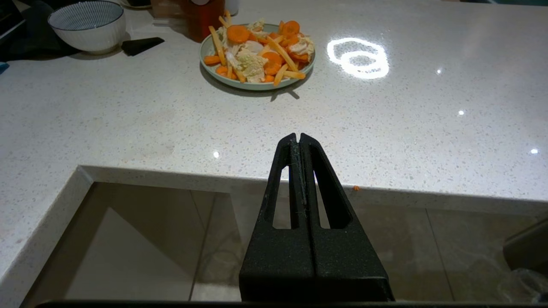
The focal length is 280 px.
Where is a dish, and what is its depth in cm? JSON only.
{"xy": [259, 58], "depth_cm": 43.4}
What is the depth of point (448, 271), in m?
1.134
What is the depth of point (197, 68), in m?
0.483
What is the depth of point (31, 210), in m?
0.302
